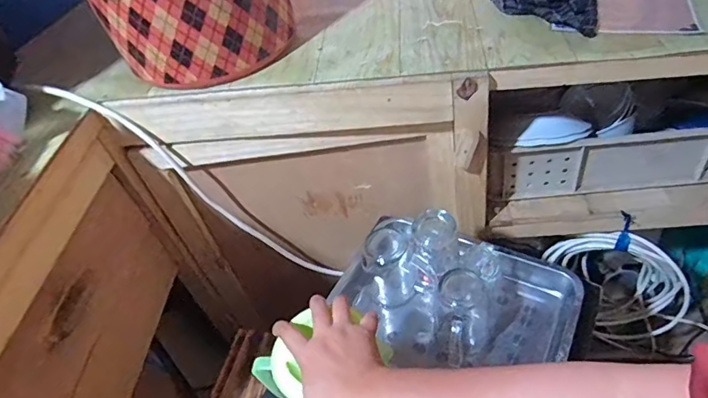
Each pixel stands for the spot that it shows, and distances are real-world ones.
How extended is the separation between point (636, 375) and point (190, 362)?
1037mm

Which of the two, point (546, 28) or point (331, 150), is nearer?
point (546, 28)

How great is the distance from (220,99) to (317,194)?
0.830 feet

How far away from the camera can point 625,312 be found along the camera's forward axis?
108.8 centimetres

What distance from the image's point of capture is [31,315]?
25.24 inches

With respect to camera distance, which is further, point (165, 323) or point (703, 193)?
point (165, 323)

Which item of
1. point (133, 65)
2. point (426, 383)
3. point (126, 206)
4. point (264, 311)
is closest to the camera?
point (426, 383)

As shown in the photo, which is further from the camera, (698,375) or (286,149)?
(286,149)

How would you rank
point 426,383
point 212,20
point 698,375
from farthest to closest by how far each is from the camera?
1. point 212,20
2. point 426,383
3. point 698,375

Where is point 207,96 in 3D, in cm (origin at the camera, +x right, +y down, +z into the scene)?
(-21.2, -15.3, 73.2)

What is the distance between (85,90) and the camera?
2.590 ft

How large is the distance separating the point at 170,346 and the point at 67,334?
48.3 cm

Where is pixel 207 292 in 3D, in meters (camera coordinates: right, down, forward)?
(-0.302, 0.194, 1.078)

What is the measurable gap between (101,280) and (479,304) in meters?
0.56

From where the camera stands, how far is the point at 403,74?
2.236 ft

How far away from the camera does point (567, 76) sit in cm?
65.2

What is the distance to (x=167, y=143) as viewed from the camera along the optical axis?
2.597ft

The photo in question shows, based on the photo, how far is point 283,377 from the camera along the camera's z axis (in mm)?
519

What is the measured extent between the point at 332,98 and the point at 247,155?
195mm

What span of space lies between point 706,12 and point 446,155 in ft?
1.52

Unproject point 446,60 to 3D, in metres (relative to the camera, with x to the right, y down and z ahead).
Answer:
(0.137, -0.205, 0.686)

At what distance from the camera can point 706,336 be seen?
46.55 inches

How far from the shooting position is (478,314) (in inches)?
27.64
